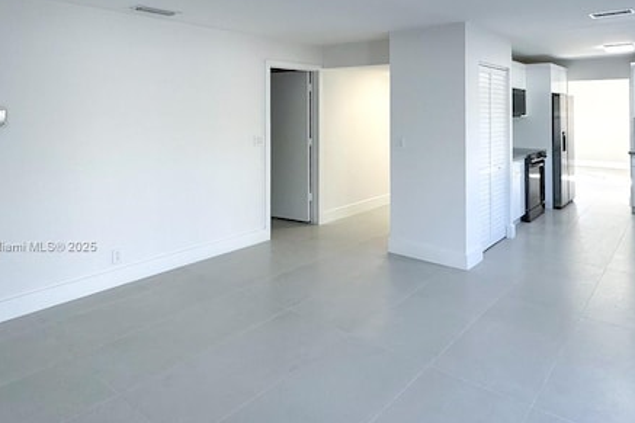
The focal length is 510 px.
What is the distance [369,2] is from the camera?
429 centimetres

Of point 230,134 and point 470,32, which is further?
point 230,134

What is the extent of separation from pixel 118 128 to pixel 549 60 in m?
6.78

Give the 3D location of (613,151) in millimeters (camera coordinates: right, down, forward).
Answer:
(7916, -1599, 12966)

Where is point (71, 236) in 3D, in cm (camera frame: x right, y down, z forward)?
(-214, 23, 472)

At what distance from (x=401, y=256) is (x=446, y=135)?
1.44 m

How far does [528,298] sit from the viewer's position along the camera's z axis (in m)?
4.18

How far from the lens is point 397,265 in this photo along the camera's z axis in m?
5.40

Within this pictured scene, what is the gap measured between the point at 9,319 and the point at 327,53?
16.0ft

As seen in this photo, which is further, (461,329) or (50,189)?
(50,189)

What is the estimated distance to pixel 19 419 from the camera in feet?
9.09

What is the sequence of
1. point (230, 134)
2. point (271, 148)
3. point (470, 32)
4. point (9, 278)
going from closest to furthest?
point (9, 278) → point (470, 32) → point (230, 134) → point (271, 148)

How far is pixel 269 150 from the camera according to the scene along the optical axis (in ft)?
21.7

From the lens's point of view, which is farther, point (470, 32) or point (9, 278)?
point (470, 32)

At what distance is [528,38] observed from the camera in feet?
20.0

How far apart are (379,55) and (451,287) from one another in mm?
3216

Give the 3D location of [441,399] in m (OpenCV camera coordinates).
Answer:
(0.68, 1.03, 2.69)

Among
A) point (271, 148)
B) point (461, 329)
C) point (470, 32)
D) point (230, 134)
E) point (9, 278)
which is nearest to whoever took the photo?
point (461, 329)

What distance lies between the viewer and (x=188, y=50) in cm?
558

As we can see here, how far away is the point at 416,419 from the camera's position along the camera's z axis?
2.51 meters

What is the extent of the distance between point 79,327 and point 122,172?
1622mm

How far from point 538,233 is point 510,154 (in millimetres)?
1122

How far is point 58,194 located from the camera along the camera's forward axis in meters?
4.61
